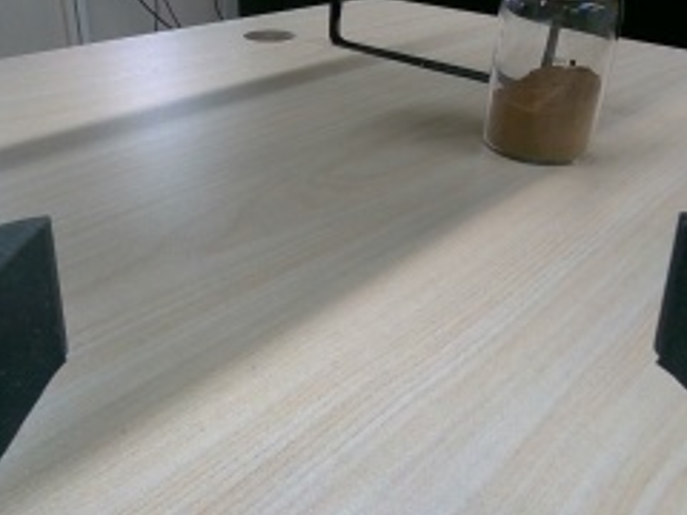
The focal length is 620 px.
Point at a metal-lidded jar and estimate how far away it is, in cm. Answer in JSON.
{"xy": [565, 1], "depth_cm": 29.4}
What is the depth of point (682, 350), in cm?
8.1
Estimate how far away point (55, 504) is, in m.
0.15
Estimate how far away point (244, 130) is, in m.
0.37
